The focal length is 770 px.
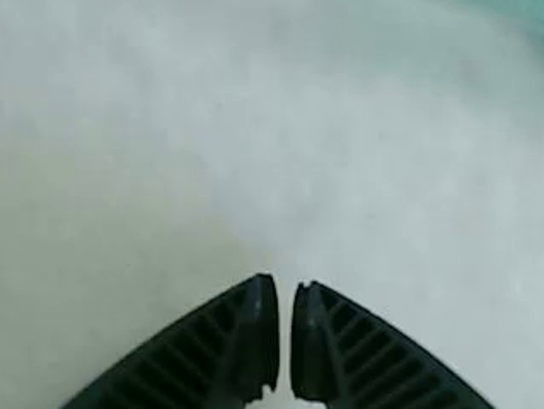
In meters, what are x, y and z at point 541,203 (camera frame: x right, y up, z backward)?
(0.068, 0.000, -0.188)

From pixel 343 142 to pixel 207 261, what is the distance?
0.142ft

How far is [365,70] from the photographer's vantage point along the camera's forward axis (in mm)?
187

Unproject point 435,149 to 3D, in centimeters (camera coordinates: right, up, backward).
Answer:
(4.0, 1.4, -18.7)

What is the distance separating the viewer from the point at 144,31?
0.598 feet

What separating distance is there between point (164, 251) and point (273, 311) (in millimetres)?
46

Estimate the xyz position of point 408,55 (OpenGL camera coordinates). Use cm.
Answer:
(3.4, 3.7, -18.9)

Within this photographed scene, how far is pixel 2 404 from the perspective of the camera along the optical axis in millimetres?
168

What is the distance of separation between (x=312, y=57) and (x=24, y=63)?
0.07m

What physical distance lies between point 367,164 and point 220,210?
0.121ft

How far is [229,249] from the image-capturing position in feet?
0.58

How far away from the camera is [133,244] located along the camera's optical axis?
0.575 ft

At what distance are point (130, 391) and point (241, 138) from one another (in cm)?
8.3

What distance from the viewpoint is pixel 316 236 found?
18.0 cm

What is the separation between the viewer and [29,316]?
0.17m

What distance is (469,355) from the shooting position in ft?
0.59

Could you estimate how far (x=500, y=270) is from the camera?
0.605ft

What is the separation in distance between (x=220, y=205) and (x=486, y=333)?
0.232 feet
